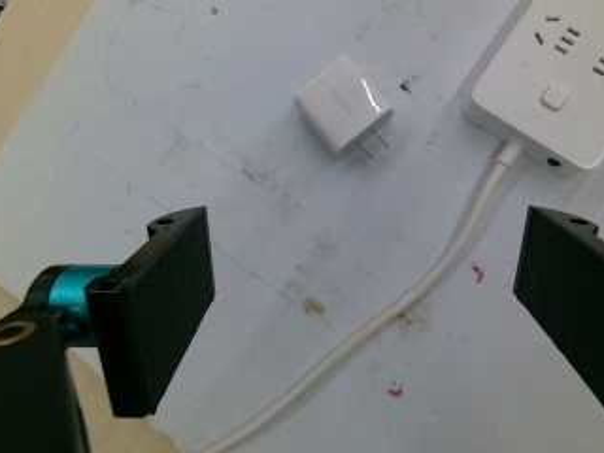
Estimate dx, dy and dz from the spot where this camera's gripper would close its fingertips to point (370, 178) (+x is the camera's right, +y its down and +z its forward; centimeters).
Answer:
(3.0, -3.5, 16.9)

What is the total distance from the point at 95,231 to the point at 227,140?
4.86 inches

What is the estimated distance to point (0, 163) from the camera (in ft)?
1.117

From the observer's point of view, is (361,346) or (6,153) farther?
(6,153)

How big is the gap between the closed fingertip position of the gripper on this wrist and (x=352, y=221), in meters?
0.171

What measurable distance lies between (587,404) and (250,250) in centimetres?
24.2

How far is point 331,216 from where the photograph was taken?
11.20 inches

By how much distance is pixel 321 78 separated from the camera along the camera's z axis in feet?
0.867

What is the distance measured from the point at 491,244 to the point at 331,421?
161mm

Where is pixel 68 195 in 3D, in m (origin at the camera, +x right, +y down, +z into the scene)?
(-0.179, -0.024, 0.327)

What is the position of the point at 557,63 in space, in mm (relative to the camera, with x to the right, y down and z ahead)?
(152, -97, 232)

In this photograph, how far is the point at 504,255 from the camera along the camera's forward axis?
26.0cm

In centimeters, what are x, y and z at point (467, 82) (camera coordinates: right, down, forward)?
(11.2, -9.8, 27.0)

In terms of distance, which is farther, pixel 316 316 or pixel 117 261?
pixel 117 261

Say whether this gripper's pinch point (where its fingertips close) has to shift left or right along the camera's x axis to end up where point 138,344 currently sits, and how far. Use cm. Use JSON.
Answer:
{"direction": "left", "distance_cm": 4.6}

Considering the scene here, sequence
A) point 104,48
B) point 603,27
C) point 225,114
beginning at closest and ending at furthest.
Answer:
point 603,27
point 225,114
point 104,48

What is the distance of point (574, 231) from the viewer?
3.41 inches

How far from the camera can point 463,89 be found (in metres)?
0.270

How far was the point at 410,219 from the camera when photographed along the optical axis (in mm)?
273

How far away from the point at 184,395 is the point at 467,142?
0.874 feet

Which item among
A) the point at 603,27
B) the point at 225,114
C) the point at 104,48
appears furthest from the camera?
the point at 104,48

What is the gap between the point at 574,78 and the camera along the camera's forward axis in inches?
9.04

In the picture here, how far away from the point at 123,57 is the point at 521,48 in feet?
0.929

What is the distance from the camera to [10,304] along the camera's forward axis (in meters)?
0.335

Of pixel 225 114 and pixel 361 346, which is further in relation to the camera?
pixel 225 114

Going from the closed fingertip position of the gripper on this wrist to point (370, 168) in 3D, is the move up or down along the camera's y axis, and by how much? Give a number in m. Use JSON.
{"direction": "up", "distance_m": 0.042}

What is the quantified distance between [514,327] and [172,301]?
0.240 meters
